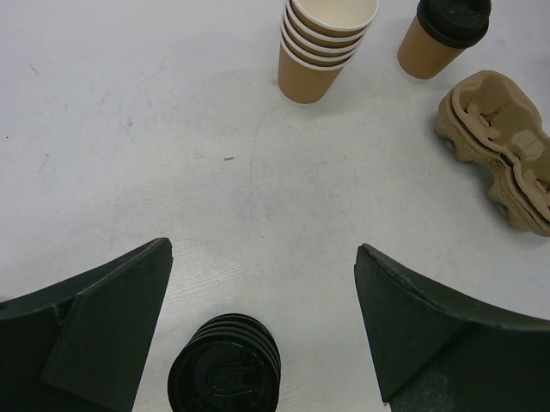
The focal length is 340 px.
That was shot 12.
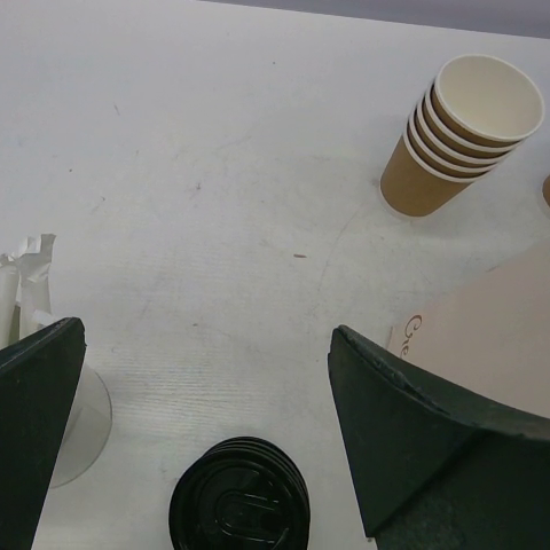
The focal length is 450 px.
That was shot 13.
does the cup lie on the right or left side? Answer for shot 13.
right
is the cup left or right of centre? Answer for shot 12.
right
